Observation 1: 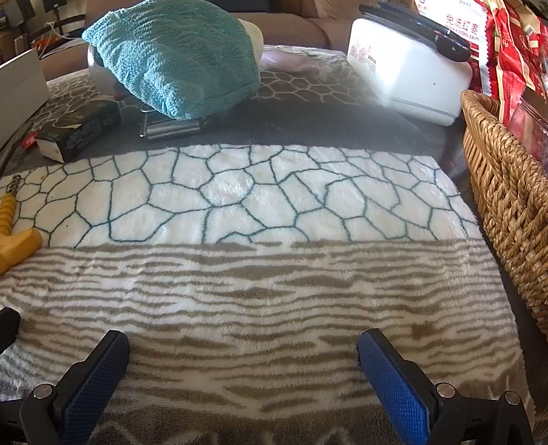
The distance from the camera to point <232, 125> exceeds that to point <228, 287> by 10 cm.
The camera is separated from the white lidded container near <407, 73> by 24 cm.
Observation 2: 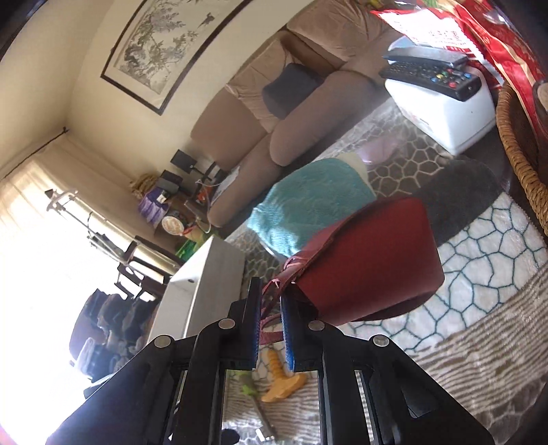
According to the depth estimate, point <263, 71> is 113 cm from the camera.
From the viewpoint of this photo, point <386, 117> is 35 cm away.
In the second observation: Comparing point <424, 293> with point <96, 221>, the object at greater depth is point <96, 221>.
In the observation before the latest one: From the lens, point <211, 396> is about 9 cm away.
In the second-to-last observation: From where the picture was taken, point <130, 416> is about 8 cm away.
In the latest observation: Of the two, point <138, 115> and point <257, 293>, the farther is point <138, 115>.
